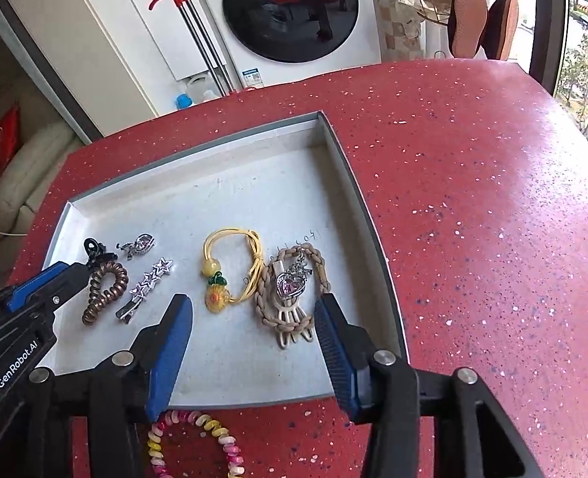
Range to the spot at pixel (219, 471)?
approximately 13.6 cm
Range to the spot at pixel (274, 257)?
approximately 20.6 cm
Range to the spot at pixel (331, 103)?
approximately 29.6 cm
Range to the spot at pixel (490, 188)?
approximately 20.1 cm
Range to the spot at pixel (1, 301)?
approximately 12.2 cm
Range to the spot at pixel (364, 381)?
approximately 7.5 cm
